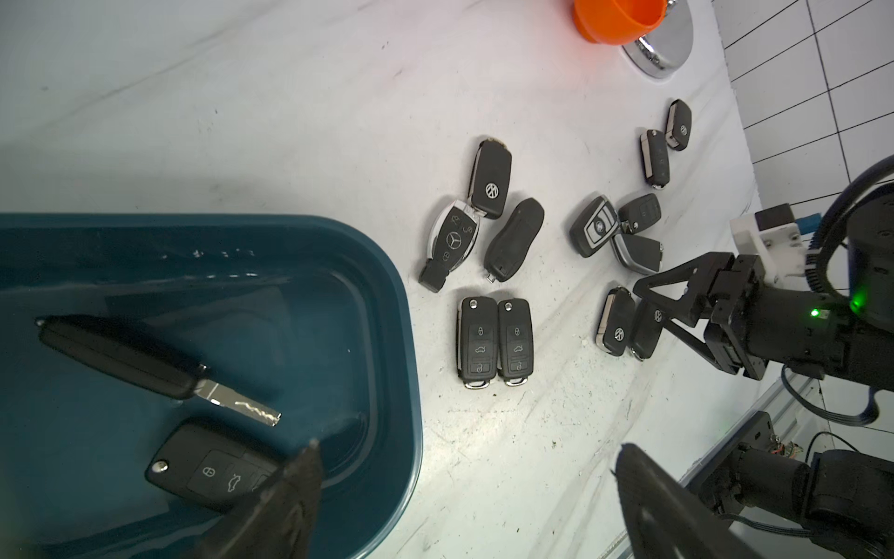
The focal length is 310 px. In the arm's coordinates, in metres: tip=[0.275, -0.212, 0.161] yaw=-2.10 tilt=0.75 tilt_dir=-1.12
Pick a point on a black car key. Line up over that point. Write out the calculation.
Black car key: pixel (507, 251)
Spot straight below the gripper: (369, 383)
Gap right in the image ≈ 0.108 m
Gap up in the image ≈ 0.095 m
Image right, in the arm's axes = (cos(yaw), sin(yaw)) = (cos(-2.10), sin(-2.10)) = (-0.505, -0.863)
Image up, in the arm's axes = (-sin(yaw), cos(yaw)) = (0.863, -0.505)
Move = gap right · image right + gap up · image up = 0.108 · (-0.505, -0.863) + 0.095 · (0.863, -0.505) = (0.027, -0.141) m
Target = tip + move = (0.275, -0.212) + (0.027, -0.141) = (0.302, -0.353) m
Length of the move = √(0.027² + (-0.141)²) = 0.144 m
Lined up to begin with (within 0.02 m)? 0.144 ≥ 0.02, so no
